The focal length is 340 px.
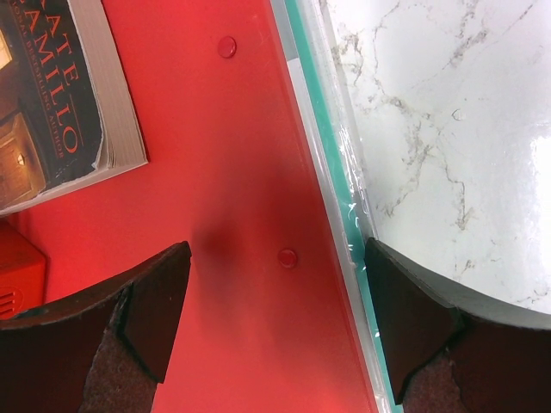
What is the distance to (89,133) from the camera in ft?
0.489

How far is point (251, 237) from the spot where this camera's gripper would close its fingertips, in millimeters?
13

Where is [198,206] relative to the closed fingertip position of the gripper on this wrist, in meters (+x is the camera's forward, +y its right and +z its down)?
(0.010, -0.037, -0.019)

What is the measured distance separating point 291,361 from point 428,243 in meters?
0.085

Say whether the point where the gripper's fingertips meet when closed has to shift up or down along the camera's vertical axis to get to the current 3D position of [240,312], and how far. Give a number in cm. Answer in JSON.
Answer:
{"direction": "down", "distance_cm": 3.2}

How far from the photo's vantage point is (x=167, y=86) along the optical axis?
0.503 ft

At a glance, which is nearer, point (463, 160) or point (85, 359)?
point (85, 359)

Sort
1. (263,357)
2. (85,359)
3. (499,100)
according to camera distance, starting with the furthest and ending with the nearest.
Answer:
(263,357), (499,100), (85,359)

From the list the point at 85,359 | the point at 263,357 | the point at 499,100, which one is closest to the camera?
the point at 85,359

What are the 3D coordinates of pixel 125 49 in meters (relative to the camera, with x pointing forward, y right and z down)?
(0.157, -0.073, -0.074)

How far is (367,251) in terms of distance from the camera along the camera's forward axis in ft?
0.480

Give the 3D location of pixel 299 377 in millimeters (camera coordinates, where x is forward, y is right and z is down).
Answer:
(159, 9, 80)

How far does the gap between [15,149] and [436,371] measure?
0.217 meters

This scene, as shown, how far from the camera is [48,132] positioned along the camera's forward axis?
16.3 cm

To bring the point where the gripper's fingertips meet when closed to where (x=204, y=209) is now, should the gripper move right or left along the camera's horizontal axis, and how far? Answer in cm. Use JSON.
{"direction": "left", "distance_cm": 3.4}

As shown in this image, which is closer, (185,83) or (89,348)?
(89,348)

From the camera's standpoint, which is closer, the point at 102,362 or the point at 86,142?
the point at 102,362

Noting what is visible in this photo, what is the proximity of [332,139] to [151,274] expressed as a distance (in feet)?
0.308

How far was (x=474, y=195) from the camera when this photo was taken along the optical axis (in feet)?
0.482

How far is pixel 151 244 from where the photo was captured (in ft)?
0.570

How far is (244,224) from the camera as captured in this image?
0.154 metres

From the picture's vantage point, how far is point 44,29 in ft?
0.499

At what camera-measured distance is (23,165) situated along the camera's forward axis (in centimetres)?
17.8

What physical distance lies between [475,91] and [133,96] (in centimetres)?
15.3

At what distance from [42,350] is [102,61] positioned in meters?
0.135

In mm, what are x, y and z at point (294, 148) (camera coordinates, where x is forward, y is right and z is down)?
(142, 6, -25)

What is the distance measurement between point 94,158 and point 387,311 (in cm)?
13.8
